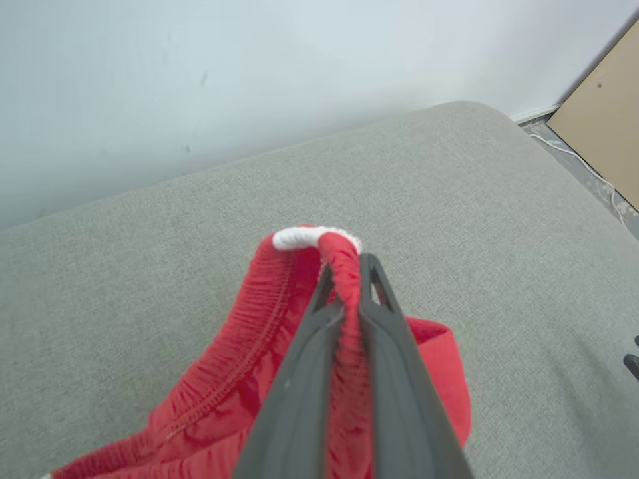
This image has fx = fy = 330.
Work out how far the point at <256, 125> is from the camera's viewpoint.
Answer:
462mm
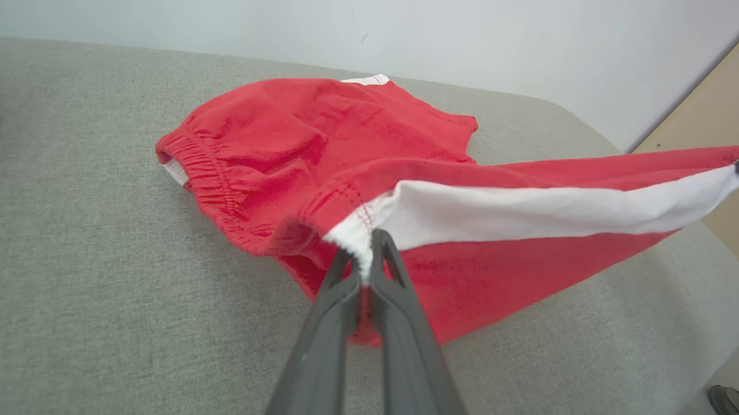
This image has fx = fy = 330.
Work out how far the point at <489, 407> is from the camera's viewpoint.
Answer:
179mm
